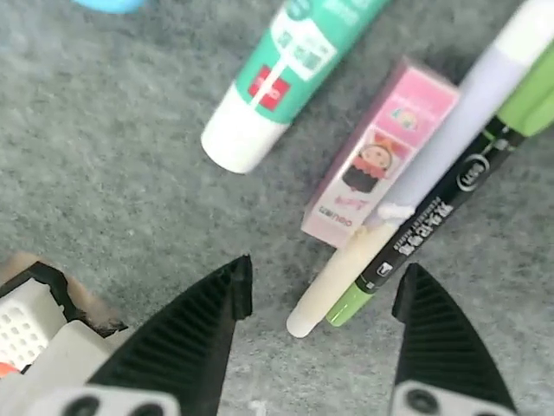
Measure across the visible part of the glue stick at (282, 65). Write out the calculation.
True size ≈ 1.9 cm
Edges: (257, 45), (314, 91)
Apparent size = √((314 − 257)² + (91 − 45)²) = 73 px
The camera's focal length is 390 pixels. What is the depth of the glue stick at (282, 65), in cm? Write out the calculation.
Depth = focal length × true size / apparent size = 390 × 1.9 / 73 = 10.2 cm
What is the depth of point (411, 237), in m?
0.136
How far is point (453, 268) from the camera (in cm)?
14.9
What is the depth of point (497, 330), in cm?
16.2
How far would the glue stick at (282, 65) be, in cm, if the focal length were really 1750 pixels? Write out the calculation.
Depth = focal length × true size / apparent size = 1750 × 1.9 / 73 = 45.5 cm
